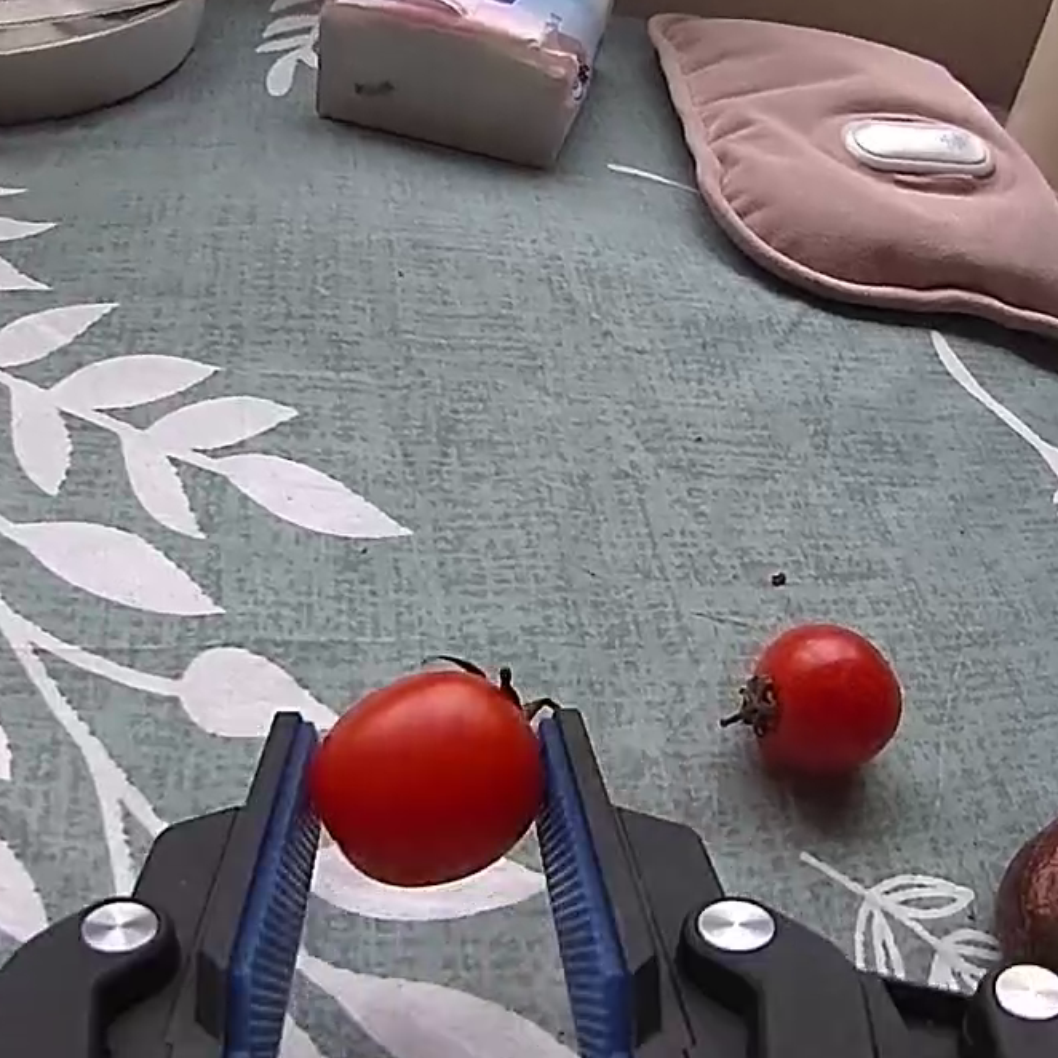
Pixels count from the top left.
> Hey, how wide's the red cherry tomato seen at (432, 772), in centimeters? Format: JSON
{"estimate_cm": 3}
> Range to the red cherry tomato seen at (432, 772), in centimeters? Format: JSON
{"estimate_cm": 11}
